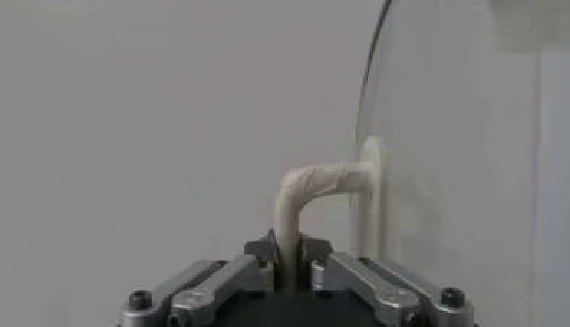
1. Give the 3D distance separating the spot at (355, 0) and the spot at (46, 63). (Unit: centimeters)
about 38.6 cm
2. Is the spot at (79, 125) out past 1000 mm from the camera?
no
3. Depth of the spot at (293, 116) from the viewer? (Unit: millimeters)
about 587 mm
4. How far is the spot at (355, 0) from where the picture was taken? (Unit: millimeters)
about 576 mm
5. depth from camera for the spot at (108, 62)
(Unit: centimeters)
about 55.8 cm
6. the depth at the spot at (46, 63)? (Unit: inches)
about 21.7 in
